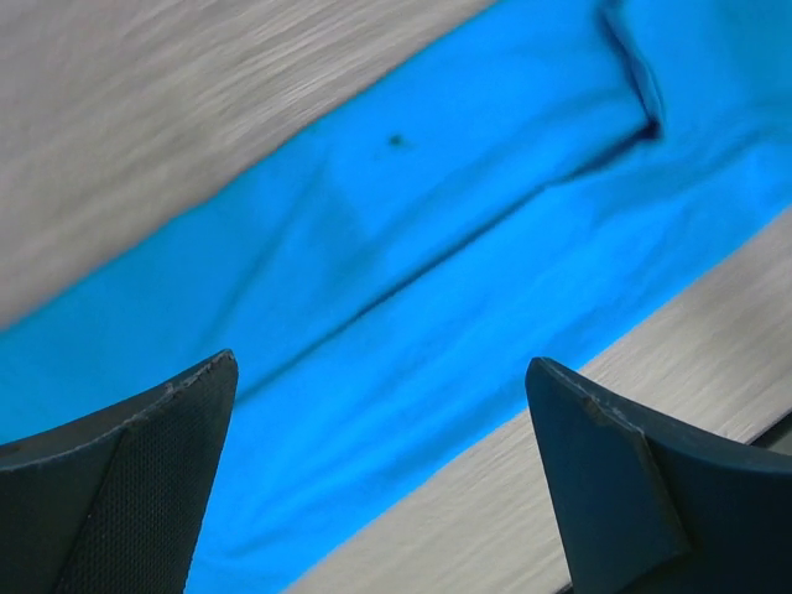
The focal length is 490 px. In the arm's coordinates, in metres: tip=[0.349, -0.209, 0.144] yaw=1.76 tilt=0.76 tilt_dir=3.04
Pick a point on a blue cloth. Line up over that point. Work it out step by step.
Blue cloth: pixel (485, 215)
Spot straight below the gripper: (327, 298)
Gap right in the image ≈ 0.092 m
Gap up in the image ≈ 0.046 m
Image right, in the arm's axes = (cos(yaw), sin(yaw)) = (cos(1.76), sin(1.76)) = (-0.188, 0.982)
Image up, in the arm's axes = (-sin(yaw), cos(yaw)) = (-0.982, -0.188)
Move = gap right × image right + gap up × image up = 0.092 × (-0.188, 0.982) + 0.046 × (-0.982, -0.188) = (-0.062, 0.082) m
New position = tip + move = (0.349, -0.209) + (-0.062, 0.082) = (0.287, -0.127) m
Distance to move = √((-0.062)² + 0.082²) = 0.103 m
Lined up before moving (within 0.02 m)? 0.103 ≥ 0.02, so no
